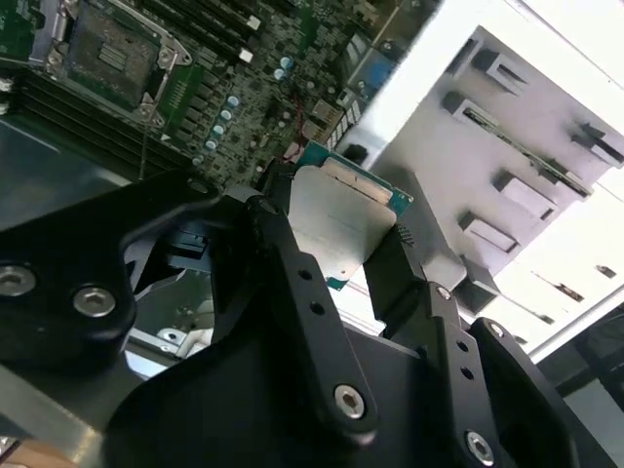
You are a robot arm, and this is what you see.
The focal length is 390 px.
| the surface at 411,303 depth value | 4.9 in. |
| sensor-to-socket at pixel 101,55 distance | 11.2 in. |
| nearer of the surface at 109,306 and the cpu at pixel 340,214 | The surface at 109,306. |
